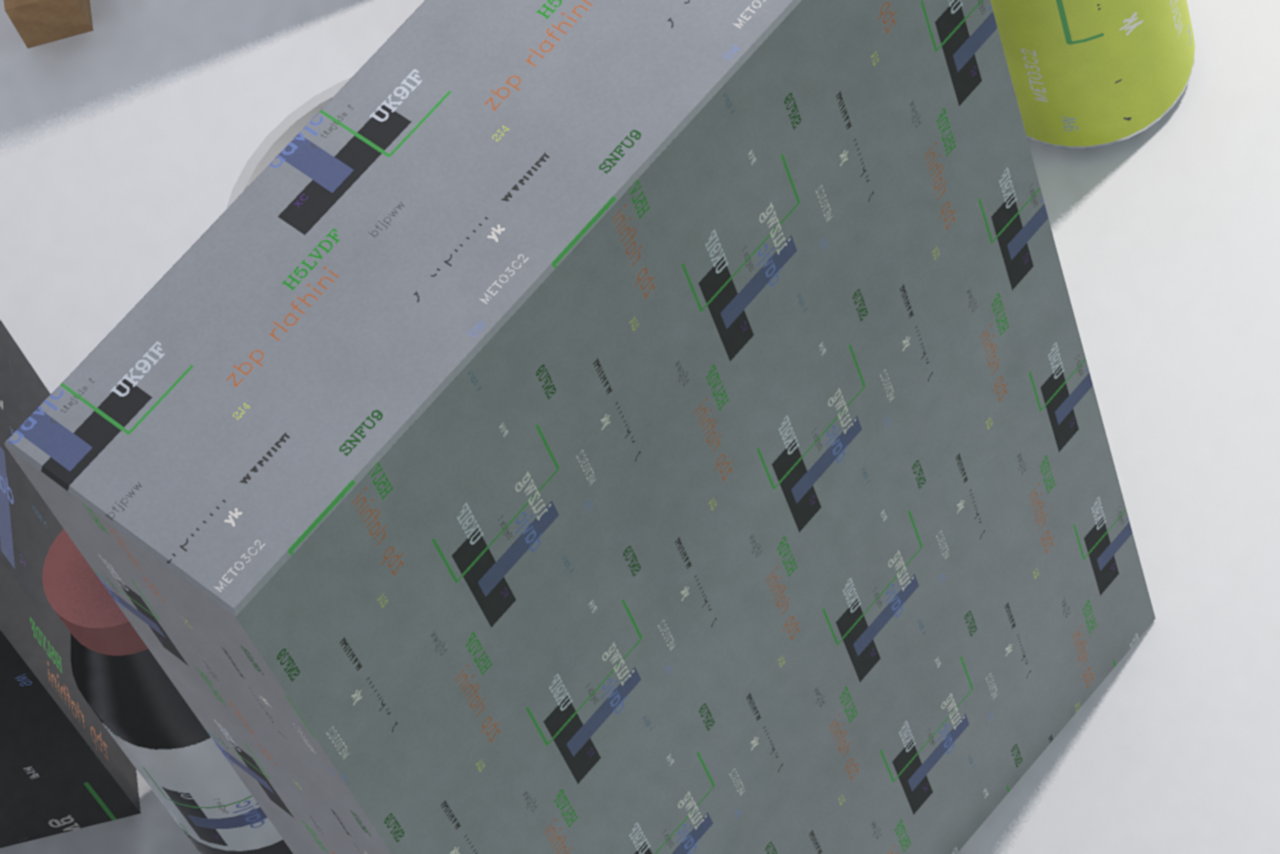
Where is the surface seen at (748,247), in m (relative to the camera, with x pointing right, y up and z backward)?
(0.019, 0.032, -0.771)

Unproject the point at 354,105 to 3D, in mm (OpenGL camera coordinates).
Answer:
(-49, 55, -750)

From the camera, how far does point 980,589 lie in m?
0.919

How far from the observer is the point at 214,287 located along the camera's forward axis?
738 mm

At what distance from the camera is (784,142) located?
2.498 ft

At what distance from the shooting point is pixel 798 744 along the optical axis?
2.920 feet

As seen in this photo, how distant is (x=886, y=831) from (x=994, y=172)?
7.13 inches

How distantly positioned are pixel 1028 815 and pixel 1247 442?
0.106 meters

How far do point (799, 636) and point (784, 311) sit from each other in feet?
0.315

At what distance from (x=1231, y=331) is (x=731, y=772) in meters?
0.222

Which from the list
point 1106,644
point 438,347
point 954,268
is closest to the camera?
point 438,347

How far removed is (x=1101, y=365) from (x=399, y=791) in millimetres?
313

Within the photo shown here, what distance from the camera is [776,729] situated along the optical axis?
87.9cm

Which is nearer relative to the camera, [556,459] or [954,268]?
[556,459]

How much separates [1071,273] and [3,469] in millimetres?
260

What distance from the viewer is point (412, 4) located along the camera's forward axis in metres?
1.137

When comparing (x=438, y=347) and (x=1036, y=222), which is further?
(x=1036, y=222)

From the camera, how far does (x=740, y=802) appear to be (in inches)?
34.78

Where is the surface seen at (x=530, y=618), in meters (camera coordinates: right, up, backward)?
(-0.020, -0.034, -0.779)

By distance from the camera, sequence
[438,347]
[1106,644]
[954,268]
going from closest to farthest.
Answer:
[438,347]
[954,268]
[1106,644]

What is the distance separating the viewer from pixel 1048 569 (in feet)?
3.084

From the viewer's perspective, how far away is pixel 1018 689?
96.1cm
